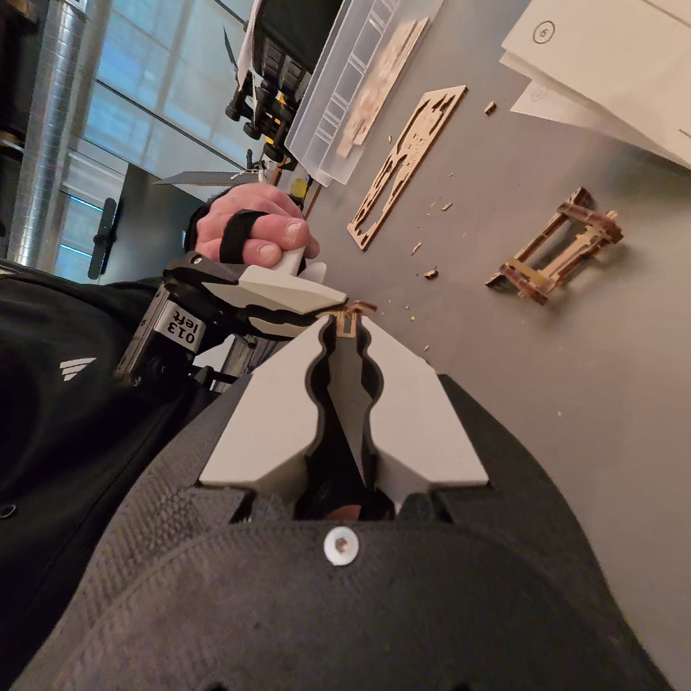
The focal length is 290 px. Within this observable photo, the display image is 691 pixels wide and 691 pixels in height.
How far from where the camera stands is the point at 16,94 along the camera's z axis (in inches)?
119.02

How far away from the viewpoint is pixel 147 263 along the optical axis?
3.384m

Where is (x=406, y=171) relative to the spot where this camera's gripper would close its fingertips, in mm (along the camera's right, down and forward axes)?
(63, -165, 146)

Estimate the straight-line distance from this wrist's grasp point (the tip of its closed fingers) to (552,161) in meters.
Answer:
0.141

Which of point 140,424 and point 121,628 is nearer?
point 121,628

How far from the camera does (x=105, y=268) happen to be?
11.031ft

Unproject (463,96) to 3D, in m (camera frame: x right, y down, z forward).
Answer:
(0.105, -0.222, 0.259)

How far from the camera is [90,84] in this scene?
3504mm

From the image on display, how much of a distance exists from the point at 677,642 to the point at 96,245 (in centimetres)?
432.4

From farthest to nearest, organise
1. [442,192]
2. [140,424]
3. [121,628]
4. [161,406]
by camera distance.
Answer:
[161,406]
[140,424]
[442,192]
[121,628]

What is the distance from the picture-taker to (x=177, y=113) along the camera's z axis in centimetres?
398.7

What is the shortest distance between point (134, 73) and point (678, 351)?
569.7 centimetres

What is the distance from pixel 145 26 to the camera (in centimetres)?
353.1

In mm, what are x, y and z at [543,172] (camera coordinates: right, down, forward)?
(109, -96, 161)

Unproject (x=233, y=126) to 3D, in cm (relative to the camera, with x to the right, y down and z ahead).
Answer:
(-163.0, -319.5, 423.0)

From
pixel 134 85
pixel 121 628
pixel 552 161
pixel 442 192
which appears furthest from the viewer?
pixel 134 85

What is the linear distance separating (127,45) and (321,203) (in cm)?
519.8

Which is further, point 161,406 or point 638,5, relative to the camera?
point 161,406

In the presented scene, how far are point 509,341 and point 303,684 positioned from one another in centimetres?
14.5

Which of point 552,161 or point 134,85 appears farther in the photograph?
point 134,85

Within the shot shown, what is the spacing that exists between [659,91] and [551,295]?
0.237ft

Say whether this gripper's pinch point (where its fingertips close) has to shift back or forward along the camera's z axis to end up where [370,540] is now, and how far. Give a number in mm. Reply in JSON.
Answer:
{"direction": "back", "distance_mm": 102}

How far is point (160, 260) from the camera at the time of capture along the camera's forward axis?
3449 mm

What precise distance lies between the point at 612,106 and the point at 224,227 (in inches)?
8.37

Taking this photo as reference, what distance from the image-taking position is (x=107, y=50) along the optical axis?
3504 millimetres

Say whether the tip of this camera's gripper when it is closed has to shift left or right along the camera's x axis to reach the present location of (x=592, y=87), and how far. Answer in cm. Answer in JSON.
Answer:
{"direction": "right", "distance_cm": 8.5}

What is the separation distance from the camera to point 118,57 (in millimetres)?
3562
